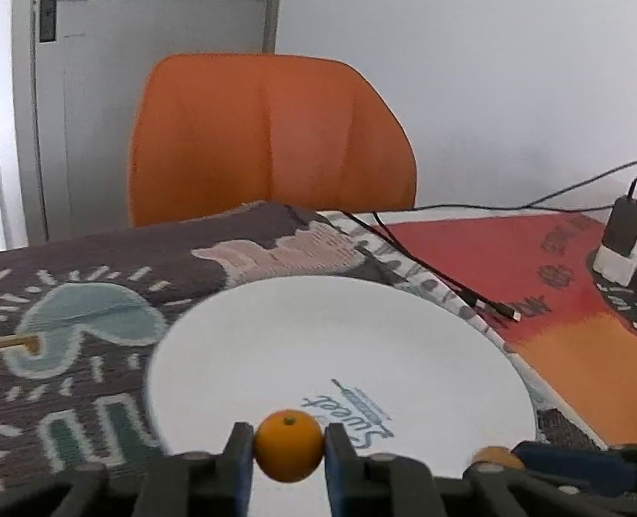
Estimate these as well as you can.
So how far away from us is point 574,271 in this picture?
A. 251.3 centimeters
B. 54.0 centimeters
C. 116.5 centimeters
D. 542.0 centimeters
B
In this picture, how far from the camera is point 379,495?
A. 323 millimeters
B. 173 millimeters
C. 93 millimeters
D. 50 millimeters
C
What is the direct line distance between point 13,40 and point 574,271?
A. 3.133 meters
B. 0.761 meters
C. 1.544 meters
C
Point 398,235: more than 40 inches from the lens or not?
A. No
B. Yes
A
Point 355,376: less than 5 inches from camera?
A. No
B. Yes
A
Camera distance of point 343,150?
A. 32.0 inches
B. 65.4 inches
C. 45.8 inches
A
